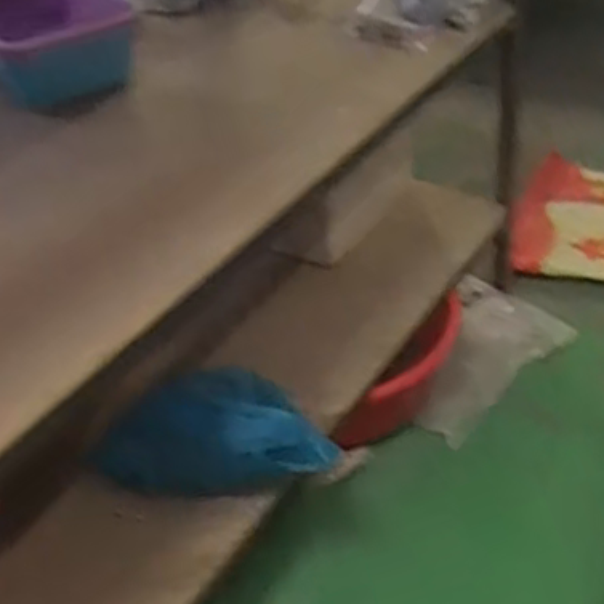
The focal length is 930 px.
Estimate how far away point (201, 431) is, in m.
1.07
